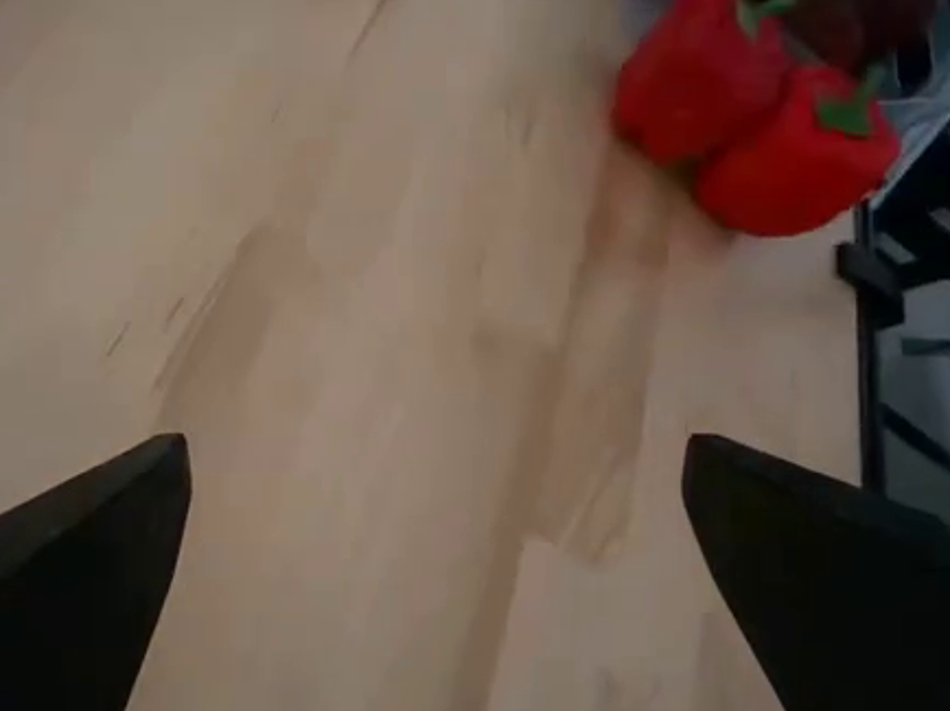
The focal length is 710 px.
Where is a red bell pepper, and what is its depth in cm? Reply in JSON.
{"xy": [705, 68], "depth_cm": 32.3}
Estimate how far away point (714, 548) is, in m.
0.099
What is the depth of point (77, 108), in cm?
23.7
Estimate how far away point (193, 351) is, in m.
0.228
